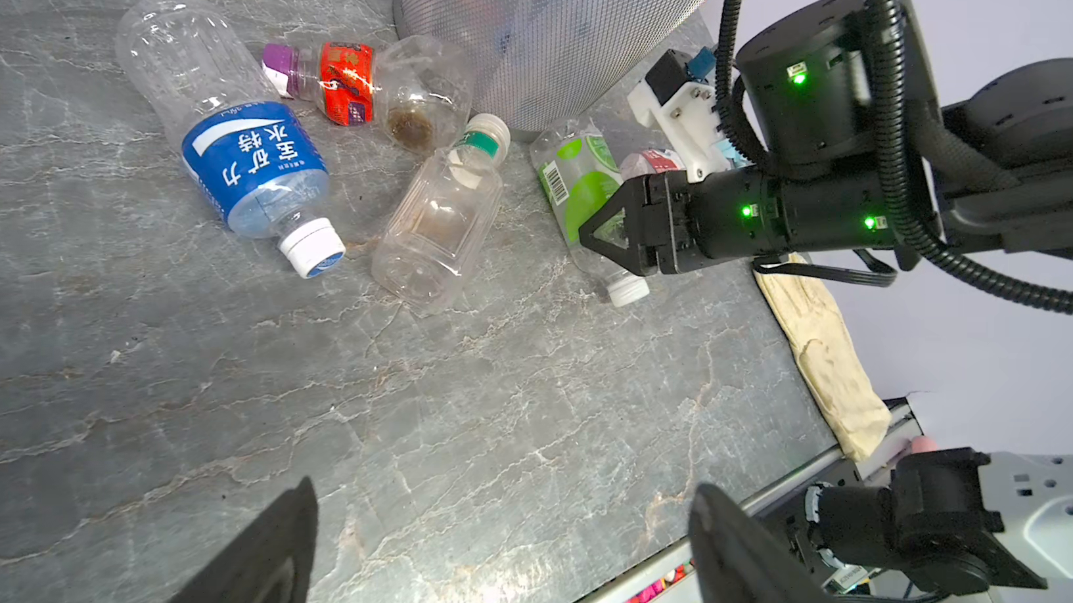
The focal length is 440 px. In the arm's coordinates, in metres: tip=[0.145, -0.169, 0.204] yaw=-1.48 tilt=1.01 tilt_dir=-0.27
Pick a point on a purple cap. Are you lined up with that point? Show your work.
Purple cap: at (280, 54)
Spot straight below the gripper: (314, 506)
Gap right in the image ≈ -0.069 m
Gap up in the image ≈ 0.259 m
Image right, in the arm's axes = (cos(yaw), sin(yaw)) = (cos(-1.48), sin(-1.48)) = (0.091, -0.996)
Image up, in the arm's axes = (-sin(yaw), cos(yaw)) = (0.996, 0.091)
Move = gap right × image right + gap up × image up = -0.069 × (0.091, -0.996) + 0.259 × (0.996, 0.091) = (0.252, 0.092) m
Target = tip + move = (0.145, -0.169) + (0.252, 0.092) = (0.397, -0.077) m
Distance to move = √(0.252² + 0.092²) = 0.268 m
Lined up (within 0.02 m)? 0.268 ≥ 0.02, so no
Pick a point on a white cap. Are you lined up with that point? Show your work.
White cap: at (310, 245)
Spot straight below the gripper: (314, 506)
Gap right in the image ≈ -0.030 m
Gap up in the image ≈ 0.126 m
Image right, in the arm's axes = (cos(yaw), sin(yaw)) = (cos(-1.48), sin(-1.48)) = (0.091, -0.996)
Image up, in the arm's axes = (-sin(yaw), cos(yaw)) = (0.996, 0.091)
Move = gap right × image right + gap up × image up = -0.030 × (0.091, -0.996) + 0.126 × (0.996, 0.091) = (0.123, 0.041) m
Target = tip + move = (0.145, -0.169) + (0.123, 0.041) = (0.268, -0.128) m
Distance to move = √(0.123² + 0.041²) = 0.130 m
Lined up (within 0.02 m)? 0.130 ≥ 0.02, so no
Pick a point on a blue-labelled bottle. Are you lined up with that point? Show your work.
Blue-labelled bottle: at (249, 152)
Spot straight below the gripper: (314, 506)
Gap right in the image ≈ -0.070 m
Gap up in the image ≈ 0.160 m
Image right, in the arm's axes = (cos(yaw), sin(yaw)) = (cos(-1.48), sin(-1.48)) = (0.091, -0.996)
Image up, in the arm's axes = (-sin(yaw), cos(yaw)) = (0.996, 0.091)
Move = gap right × image right + gap up × image up = -0.070 × (0.091, -0.996) + 0.160 × (0.996, 0.091) = (0.153, 0.084) m
Target = tip + move = (0.145, -0.169) + (0.153, 0.084) = (0.298, -0.085) m
Distance to move = √(0.153² + 0.084²) = 0.175 m
Lined up (within 0.02 m)? 0.175 ≥ 0.02, so no
